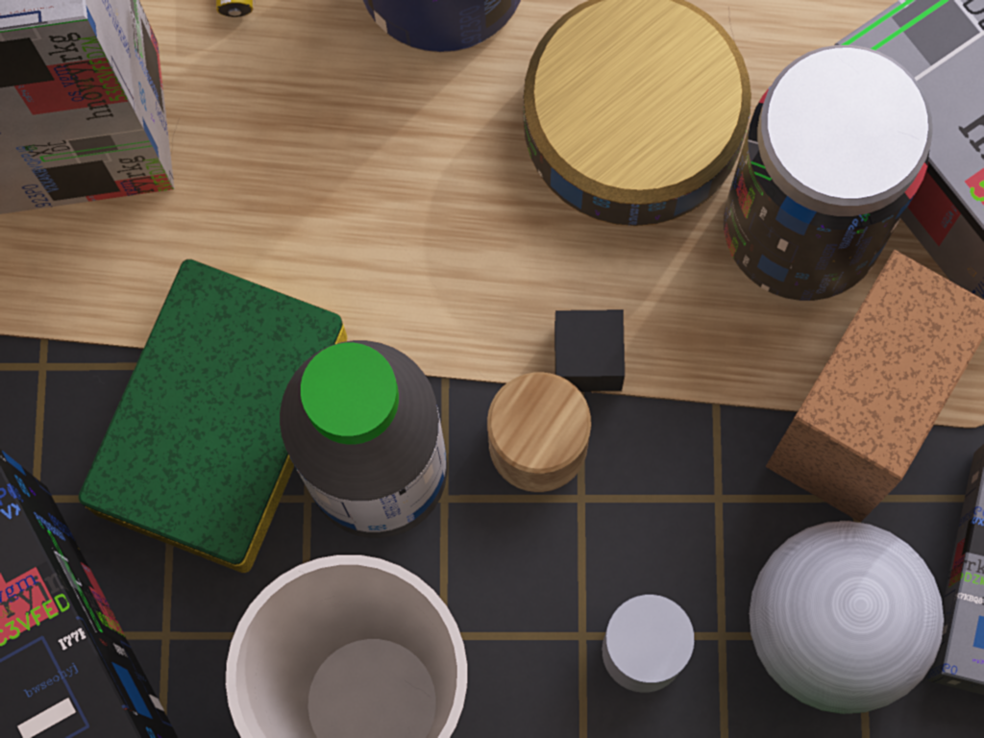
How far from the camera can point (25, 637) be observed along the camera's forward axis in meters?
0.656

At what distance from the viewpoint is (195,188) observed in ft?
2.578

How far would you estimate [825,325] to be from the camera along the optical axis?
76.9 cm

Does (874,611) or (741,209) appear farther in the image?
(741,209)

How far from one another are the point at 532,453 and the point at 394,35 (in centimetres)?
18.2

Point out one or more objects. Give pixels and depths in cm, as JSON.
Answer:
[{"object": "box", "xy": [881, 388], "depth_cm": 67.6}, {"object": "can", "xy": [635, 109], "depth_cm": 75.4}]

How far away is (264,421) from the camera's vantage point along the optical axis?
2.414 feet

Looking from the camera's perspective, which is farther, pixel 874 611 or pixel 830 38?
pixel 830 38

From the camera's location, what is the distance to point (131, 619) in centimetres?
74.8

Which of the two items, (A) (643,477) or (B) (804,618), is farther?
(A) (643,477)

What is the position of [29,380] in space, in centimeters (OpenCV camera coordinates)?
(-17.5, 0.4, 77.1)

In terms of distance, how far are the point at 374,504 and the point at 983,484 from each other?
21.9cm

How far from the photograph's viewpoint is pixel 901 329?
26.80 inches

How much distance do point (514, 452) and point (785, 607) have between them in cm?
11.0

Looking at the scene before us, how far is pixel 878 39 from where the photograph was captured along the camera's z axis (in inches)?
28.73

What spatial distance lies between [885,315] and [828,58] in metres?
0.088

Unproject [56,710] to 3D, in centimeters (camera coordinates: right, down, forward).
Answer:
(-13.9, 10.9, 65.0)

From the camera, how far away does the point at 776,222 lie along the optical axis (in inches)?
27.43
